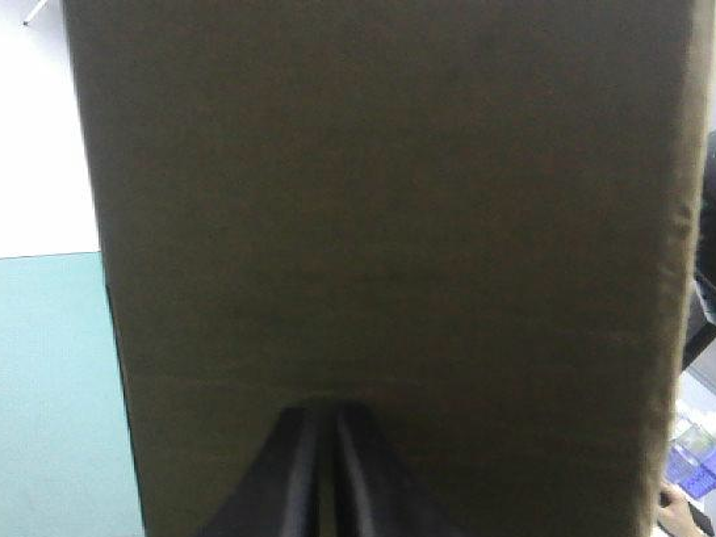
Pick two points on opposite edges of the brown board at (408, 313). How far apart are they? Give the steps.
Physical size ~ 9.5 cm
Edges: (114, 313), (682, 313)
Size in the image = 682 - 114 = 568 px
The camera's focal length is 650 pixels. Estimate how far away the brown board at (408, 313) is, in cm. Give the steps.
Depth = focal length * physical size / size in the image = 650 * 9.5 / 568 = 10.9 cm
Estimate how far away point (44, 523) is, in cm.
49.7
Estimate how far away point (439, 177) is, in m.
0.101
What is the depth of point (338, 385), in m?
0.115
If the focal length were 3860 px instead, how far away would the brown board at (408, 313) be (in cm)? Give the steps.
Depth = focal length * physical size / size in the image = 3860 * 9.5 / 568 = 64.6 cm
